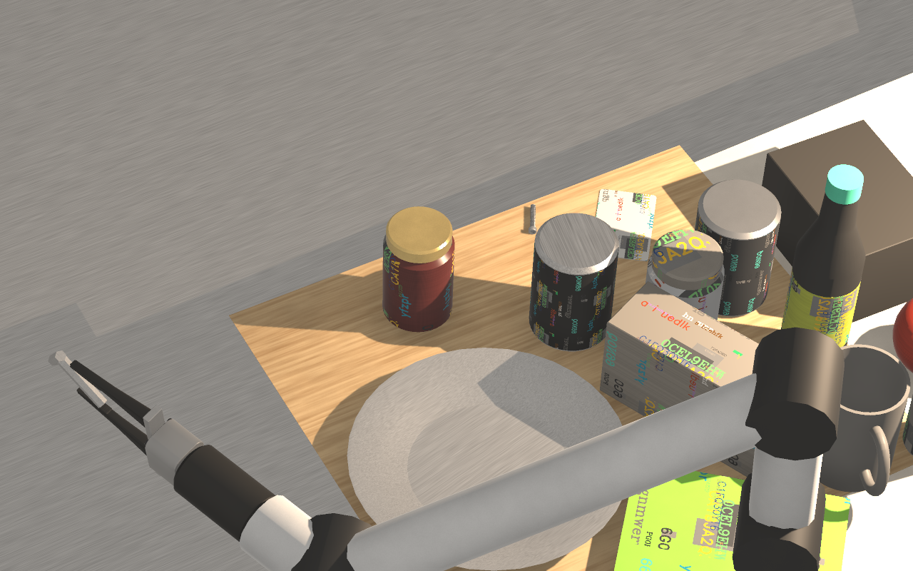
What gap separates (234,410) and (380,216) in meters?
0.384

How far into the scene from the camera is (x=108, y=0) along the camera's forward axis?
3698mm

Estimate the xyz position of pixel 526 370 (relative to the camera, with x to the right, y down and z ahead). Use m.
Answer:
(0.061, 0.075, 2.248)

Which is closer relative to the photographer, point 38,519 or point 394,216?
point 394,216

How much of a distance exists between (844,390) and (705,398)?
43.4 centimetres

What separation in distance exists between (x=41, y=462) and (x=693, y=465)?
1492mm

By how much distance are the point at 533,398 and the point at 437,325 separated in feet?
0.389

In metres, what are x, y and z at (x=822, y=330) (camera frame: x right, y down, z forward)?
(0.319, 0.039, 2.216)

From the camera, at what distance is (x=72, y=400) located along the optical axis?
10.476 ft

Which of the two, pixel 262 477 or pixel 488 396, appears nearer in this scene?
pixel 488 396

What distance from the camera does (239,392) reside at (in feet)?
10.526

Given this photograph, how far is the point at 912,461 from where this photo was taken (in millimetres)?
2213

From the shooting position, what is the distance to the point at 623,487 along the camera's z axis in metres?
1.802

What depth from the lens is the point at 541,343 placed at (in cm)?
229.2

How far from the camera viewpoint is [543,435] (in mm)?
2216

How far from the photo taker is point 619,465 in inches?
70.69
